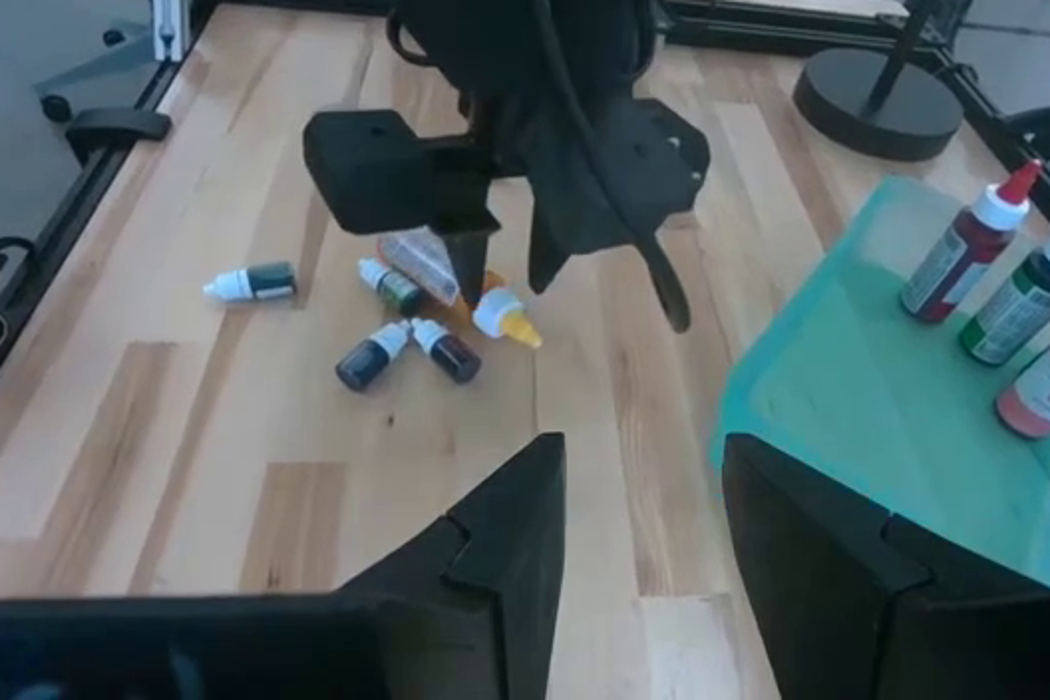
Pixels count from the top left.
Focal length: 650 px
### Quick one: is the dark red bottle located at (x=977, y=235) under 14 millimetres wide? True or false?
false

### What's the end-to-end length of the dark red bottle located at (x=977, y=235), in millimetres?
Estimated 117 millimetres.

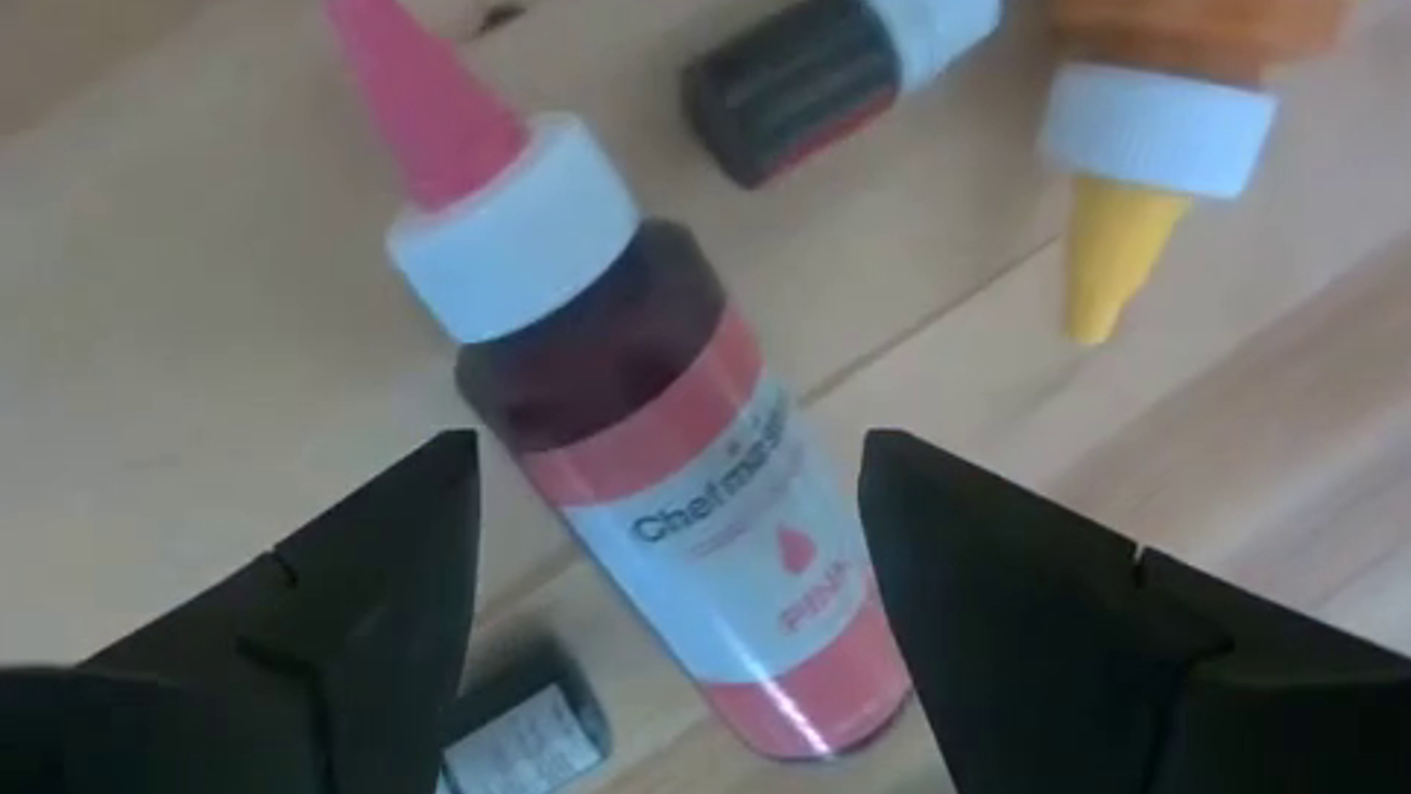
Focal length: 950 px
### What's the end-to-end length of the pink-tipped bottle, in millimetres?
Estimated 119 millimetres.

